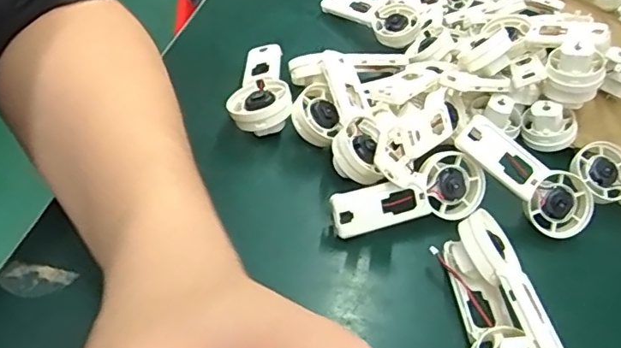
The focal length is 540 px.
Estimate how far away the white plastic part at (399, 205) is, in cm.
31.6
